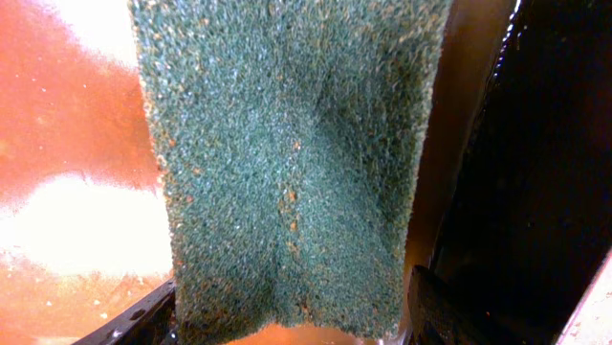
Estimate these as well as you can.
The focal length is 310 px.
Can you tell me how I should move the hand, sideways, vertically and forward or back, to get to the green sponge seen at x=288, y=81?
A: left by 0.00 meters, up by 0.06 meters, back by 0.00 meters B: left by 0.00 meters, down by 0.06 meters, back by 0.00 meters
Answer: A
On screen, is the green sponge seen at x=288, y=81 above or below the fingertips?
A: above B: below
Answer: A
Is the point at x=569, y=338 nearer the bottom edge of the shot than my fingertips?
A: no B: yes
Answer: B
